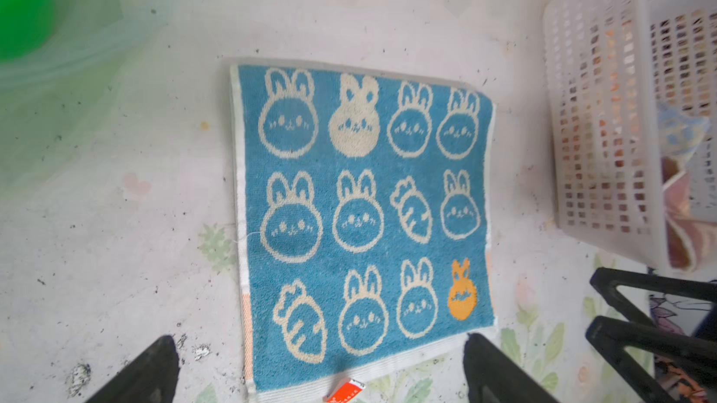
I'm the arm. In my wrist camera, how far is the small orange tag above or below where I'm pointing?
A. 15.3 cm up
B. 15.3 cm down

B.

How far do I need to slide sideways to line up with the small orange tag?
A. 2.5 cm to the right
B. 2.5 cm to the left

A.

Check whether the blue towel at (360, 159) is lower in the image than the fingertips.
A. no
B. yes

A.

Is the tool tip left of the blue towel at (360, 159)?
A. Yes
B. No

A.

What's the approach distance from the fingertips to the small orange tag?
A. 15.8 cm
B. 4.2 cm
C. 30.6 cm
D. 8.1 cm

D.

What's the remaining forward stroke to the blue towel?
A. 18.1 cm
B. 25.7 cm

A.

